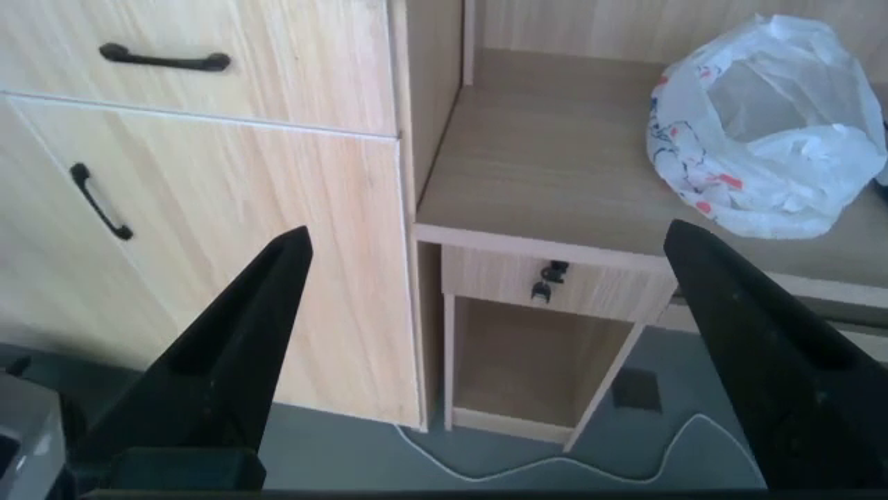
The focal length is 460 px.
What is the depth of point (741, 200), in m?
0.492
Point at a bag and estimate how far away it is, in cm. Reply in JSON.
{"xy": [729, 153], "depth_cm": 47.2}
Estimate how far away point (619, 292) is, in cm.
56.2
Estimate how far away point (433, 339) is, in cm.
79.9
